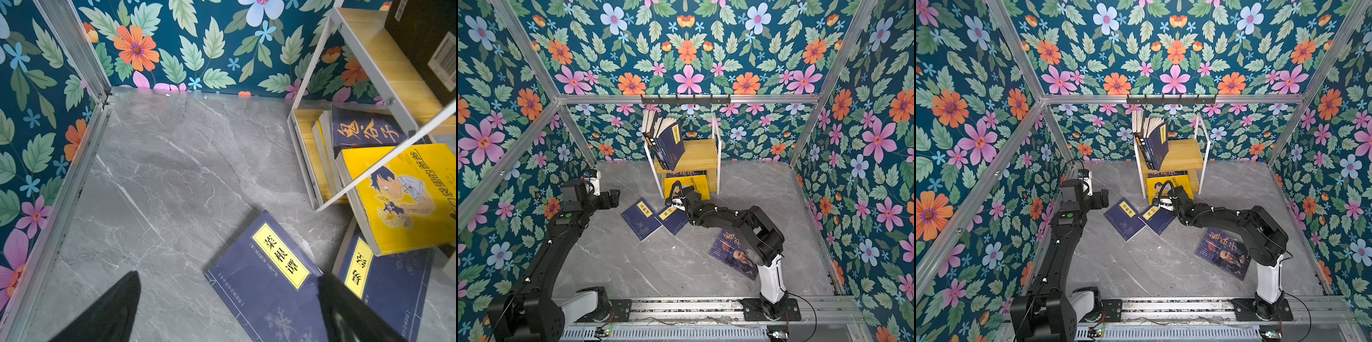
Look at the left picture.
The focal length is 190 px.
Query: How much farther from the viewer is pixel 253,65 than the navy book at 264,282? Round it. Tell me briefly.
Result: By about 0.17m.
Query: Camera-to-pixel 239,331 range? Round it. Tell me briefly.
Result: Depth: 0.25m.
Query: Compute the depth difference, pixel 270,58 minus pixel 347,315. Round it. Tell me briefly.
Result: Looks like 0.36m.
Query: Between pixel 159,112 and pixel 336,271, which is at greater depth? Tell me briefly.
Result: Pixel 159,112.
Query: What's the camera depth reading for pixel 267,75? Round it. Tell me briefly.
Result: About 0.46m from the camera.
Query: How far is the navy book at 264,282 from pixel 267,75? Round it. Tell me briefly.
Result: approx 0.41m
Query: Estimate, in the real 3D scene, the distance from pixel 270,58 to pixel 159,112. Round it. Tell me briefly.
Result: The distance is about 0.27m.
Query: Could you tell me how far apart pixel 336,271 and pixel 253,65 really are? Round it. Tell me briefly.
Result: That's roughly 0.41m.
